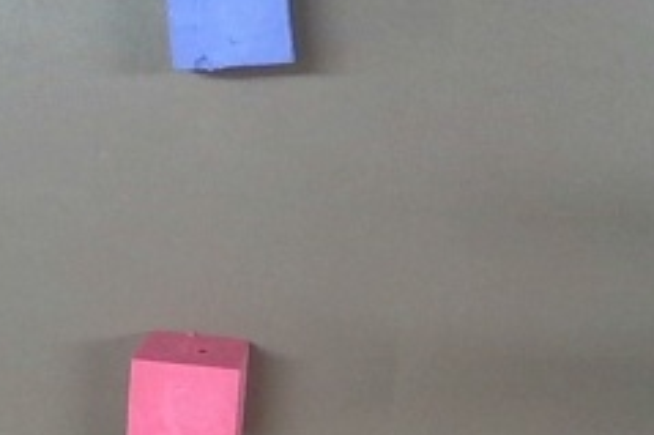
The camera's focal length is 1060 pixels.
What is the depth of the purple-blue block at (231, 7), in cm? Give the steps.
Actual span ≈ 6.1 cm
Edges: (168, 13), (288, 3)
Apparent span = sqrt((288 - 168)^2 + (13 - 3)^2) = 120 px
Depth = focal length * actual span / apparent span = 1060 * 6.1 / 120 = 53.9 cm
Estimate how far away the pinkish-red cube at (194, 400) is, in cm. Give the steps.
Actual span ≈ 6.1 cm
Edges: (131, 394), (242, 405)
Apparent span = sqrt((242 - 131)^2 + (405 - 394)^2) = 112 px
Depth = focal length * actual span / apparent span = 1060 * 6.1 / 112 = 57.7 cm
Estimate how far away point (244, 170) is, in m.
0.612
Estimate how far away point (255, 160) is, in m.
0.611
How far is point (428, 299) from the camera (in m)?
0.625
